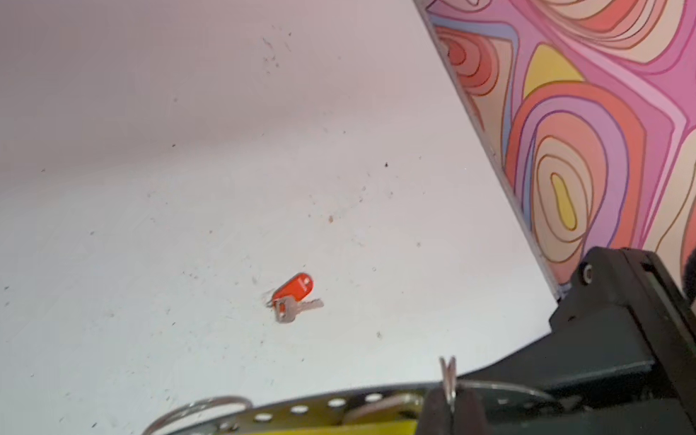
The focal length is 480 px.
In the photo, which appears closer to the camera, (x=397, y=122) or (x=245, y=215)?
(x=245, y=215)

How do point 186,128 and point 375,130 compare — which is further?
point 375,130

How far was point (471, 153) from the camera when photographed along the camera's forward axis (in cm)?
74.2

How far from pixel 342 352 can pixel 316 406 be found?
43.3 centimetres

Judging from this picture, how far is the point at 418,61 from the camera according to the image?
0.750m

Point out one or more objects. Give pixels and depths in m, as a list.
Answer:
- red tag (295, 291): 0.539 m

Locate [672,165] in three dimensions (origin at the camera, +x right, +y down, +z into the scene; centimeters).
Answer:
(45.2, -6.3, 58.7)

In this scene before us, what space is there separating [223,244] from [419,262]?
24.1 centimetres

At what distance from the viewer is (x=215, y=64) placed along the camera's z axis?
0.577 meters

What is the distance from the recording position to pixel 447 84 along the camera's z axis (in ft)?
2.516

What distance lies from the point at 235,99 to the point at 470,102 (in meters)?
0.448

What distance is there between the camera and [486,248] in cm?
69.1

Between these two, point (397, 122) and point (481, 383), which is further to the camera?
point (397, 122)

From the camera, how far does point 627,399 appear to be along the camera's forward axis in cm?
12.8

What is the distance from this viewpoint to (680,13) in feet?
1.710

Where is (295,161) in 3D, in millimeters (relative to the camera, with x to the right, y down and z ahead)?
(-58, -64, 587)

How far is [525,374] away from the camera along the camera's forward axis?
0.124m

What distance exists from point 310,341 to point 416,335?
0.135m
